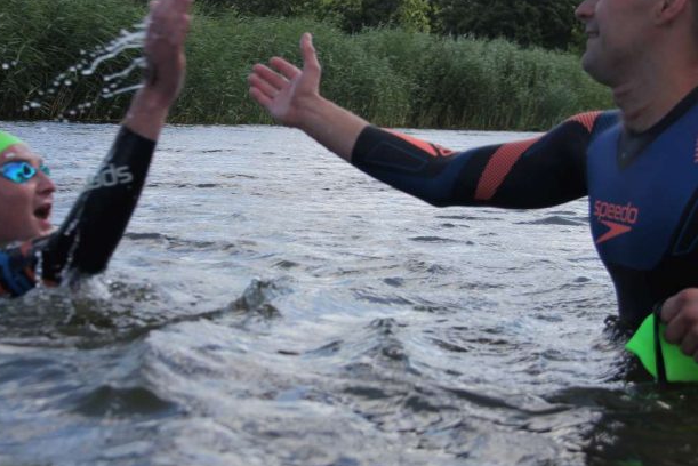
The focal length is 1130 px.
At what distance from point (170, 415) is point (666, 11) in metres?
2.00

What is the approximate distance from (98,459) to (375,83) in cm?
2120

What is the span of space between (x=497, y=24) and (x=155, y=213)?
212 feet

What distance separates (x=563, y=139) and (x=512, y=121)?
25259 mm

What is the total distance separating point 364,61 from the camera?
23.8 metres

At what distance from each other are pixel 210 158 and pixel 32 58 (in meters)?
4.32

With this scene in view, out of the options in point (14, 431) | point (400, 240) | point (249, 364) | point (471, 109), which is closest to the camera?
point (14, 431)

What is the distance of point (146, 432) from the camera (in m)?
2.80

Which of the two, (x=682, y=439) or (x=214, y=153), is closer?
(x=682, y=439)

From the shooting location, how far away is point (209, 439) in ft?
9.08

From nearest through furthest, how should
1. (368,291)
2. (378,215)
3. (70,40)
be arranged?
(368,291) < (378,215) < (70,40)

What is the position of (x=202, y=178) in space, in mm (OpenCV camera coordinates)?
(-1398, -520, 10801)

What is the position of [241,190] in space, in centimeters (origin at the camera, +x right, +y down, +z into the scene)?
(-96, -38, 1012)

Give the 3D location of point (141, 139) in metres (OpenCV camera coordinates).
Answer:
(-0.73, -0.33, 3.96)

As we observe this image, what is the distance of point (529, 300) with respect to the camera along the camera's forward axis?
5672mm

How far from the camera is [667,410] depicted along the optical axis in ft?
10.9

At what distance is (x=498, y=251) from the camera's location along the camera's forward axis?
7440mm

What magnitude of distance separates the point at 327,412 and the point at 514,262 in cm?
407

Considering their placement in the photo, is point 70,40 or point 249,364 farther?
point 70,40

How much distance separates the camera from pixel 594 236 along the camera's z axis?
3958 millimetres

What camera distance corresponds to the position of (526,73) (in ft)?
96.5

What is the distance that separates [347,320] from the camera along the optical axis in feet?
15.7

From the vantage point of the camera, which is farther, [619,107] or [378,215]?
[378,215]
